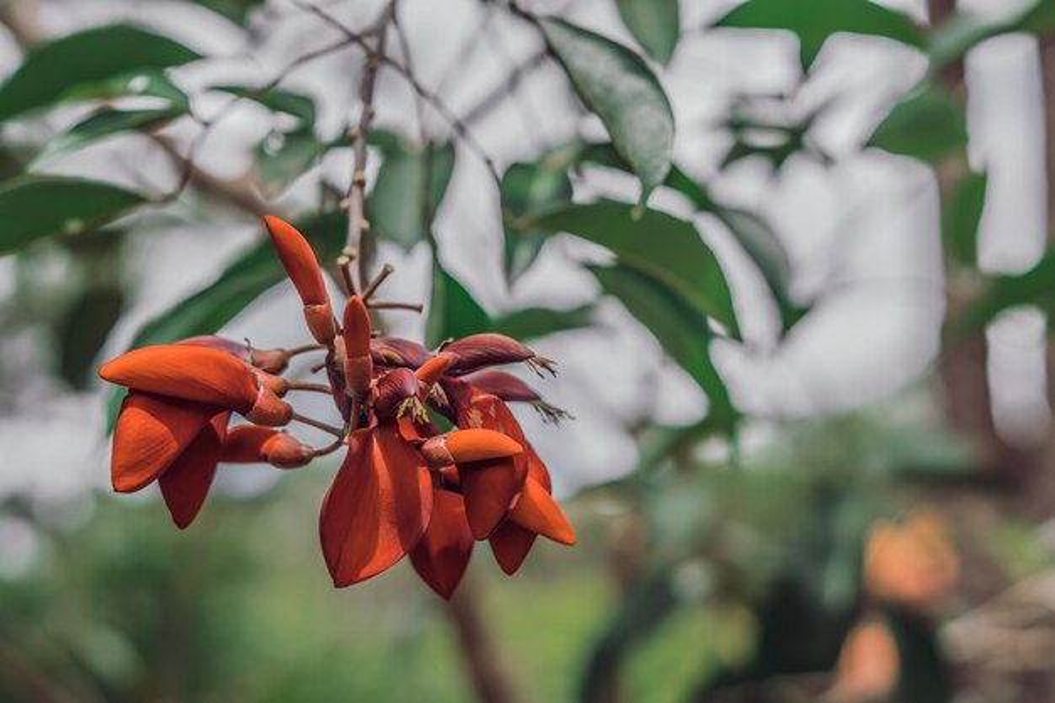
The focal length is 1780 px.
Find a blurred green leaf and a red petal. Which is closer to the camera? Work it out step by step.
Blurred green leaf: at (238, 285), depth ≈ 60.0 cm
Red petal: at (374, 506), depth ≈ 46.0 cm
Comparison: 46.0 < 60.0
Answer: red petal
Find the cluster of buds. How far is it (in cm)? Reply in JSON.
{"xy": [386, 430], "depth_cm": 46.6}
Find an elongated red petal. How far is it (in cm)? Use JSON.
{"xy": [186, 375], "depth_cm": 46.8}
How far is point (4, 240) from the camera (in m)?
0.594
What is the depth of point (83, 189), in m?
0.601
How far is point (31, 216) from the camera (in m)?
0.595
